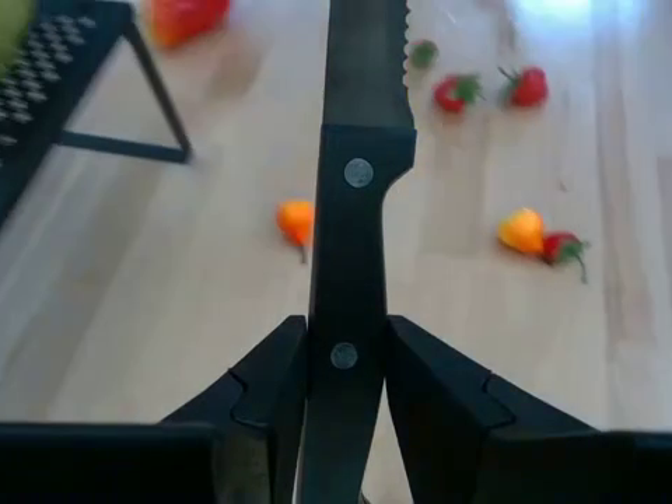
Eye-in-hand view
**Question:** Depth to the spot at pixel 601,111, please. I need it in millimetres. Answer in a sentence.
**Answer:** The estimated depth of the spot at pixel 601,111 from the camera is 441 millimetres.

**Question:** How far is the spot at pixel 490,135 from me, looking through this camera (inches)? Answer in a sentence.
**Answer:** Measured from the camera, the spot at pixel 490,135 is 16.8 inches away.

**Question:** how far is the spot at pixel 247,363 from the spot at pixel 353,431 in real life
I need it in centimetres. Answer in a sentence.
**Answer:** As the crow flies, the spot at pixel 353,431 to the spot at pixel 247,363 is 3.9 centimetres.

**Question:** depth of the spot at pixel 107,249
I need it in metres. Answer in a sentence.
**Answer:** The range from the camera to the spot at pixel 107,249 is 0.369 metres.

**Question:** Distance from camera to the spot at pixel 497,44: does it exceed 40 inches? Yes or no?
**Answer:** no

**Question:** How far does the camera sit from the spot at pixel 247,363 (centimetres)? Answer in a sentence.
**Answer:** The distance between the lens and the spot at pixel 247,363 is 7.6 centimetres.

